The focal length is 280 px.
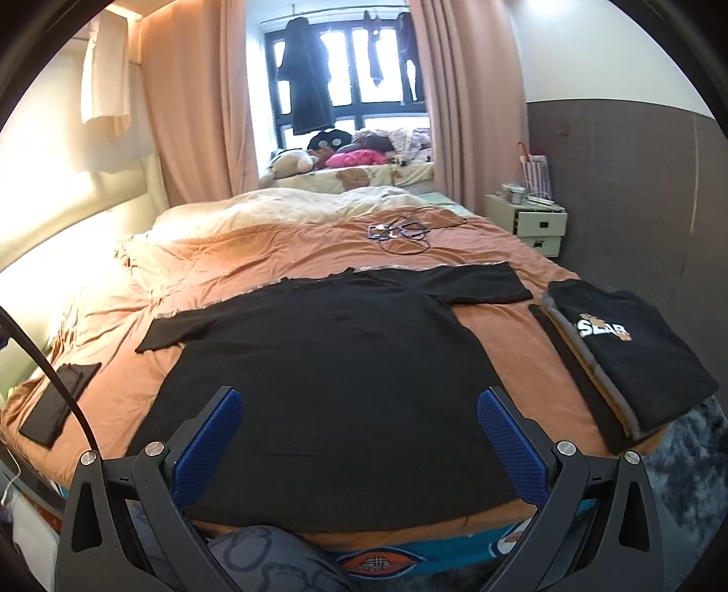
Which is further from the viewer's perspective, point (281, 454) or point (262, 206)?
point (262, 206)

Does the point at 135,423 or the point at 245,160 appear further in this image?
the point at 245,160

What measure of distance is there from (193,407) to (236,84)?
1.561 meters

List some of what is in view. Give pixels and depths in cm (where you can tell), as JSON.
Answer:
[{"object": "grey rug", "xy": [683, 456]}, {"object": "orange bed cover", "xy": [273, 255], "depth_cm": 93.0}, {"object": "white nightstand", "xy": [533, 223], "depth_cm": 138.9}, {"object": "black T-shirt", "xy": [328, 364], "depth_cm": 41.9}, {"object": "folded dark garment", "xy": [59, 405]}]

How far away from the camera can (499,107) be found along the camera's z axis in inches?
53.89

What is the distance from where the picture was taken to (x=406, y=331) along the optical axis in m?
0.467

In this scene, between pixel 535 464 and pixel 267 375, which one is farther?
pixel 267 375

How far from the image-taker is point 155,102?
100.9 cm

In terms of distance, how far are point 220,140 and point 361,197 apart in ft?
2.854

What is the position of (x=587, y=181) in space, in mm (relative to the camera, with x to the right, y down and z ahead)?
(1304, -724, 1147)

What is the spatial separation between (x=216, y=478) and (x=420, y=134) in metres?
2.112

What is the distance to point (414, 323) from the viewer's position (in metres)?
0.481

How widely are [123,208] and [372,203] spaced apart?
1340mm

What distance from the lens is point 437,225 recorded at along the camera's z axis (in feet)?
3.243

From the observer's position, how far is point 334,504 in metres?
0.252

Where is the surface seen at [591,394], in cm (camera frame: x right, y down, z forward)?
(32.6, 12.1, 29.5)

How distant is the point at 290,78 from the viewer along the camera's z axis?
59.76 inches

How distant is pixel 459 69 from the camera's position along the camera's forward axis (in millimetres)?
1216
